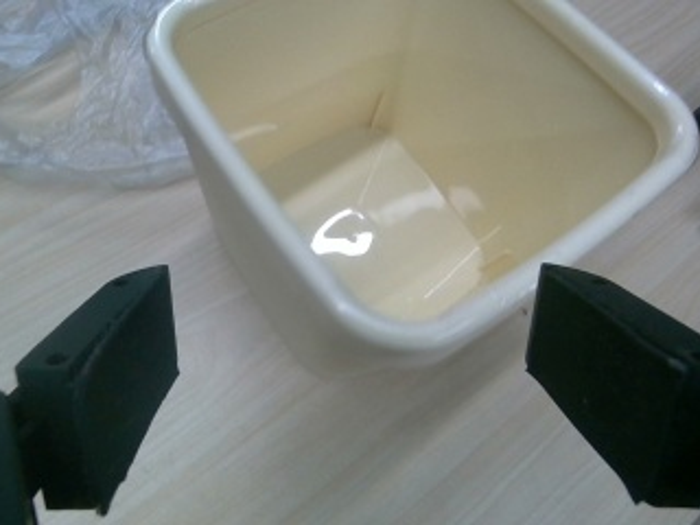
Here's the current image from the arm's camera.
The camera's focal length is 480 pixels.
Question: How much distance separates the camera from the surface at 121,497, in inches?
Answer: Around 9.4in.

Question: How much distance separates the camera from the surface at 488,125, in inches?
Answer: Around 10.8in.

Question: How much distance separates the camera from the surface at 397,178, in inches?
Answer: Around 13.1in.

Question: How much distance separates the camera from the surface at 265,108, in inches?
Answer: Around 10.3in.

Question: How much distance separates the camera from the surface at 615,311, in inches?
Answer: Around 3.1in.

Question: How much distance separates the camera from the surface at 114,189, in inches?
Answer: Around 11.6in.

